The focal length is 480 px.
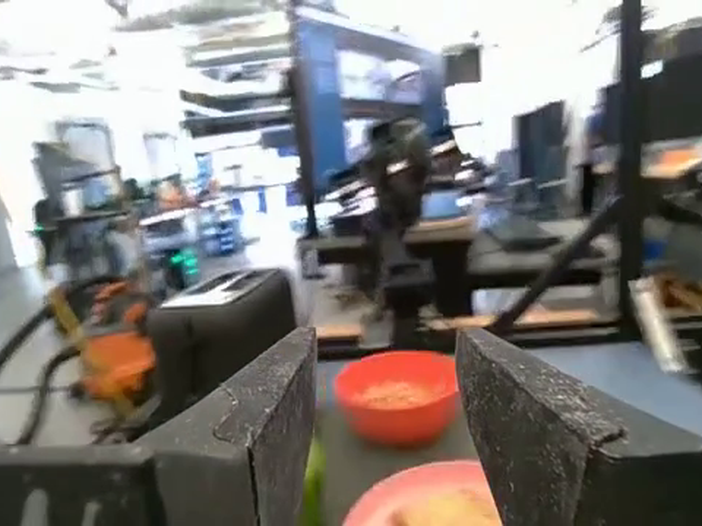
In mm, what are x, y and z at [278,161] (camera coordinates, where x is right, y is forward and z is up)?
(-824, 5401, 1154)

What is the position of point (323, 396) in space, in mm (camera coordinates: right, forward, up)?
(-40, 688, -195)

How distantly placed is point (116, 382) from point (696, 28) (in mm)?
4540

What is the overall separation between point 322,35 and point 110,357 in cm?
220.3

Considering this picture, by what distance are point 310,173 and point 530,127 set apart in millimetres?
4301

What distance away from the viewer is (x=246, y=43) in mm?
5069

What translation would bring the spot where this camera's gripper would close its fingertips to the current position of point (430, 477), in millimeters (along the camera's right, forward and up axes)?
(65, 340, -185)

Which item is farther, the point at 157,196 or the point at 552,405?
the point at 157,196

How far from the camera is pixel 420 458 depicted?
0.517 metres

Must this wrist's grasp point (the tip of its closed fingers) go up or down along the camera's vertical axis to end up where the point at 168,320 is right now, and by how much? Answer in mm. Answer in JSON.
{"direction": "down", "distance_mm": 48}

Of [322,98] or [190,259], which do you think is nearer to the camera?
[322,98]

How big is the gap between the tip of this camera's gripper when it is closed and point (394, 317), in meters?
0.714

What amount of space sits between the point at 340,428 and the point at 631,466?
1.897 ft

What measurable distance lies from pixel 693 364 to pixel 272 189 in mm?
5022

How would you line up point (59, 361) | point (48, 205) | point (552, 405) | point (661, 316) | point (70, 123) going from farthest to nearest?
point (70, 123) → point (48, 205) → point (59, 361) → point (661, 316) → point (552, 405)

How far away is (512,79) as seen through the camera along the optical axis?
181.67 inches

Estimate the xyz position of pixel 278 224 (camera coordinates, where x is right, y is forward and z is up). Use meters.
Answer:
(-0.840, 5.507, 0.448)

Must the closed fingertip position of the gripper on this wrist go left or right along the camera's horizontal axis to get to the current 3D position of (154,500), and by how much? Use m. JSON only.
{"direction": "left", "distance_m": 0.026}

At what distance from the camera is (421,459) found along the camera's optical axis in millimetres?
514

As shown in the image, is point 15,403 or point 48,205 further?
point 48,205

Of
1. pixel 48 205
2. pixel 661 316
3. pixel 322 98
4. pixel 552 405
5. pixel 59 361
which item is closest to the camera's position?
pixel 552 405

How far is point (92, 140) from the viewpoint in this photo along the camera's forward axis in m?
4.856

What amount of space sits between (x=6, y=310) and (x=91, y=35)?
9.385ft

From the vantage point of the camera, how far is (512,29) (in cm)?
447.6

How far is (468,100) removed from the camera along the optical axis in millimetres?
4640

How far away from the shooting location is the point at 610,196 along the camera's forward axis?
719 millimetres

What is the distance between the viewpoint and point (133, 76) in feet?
16.209
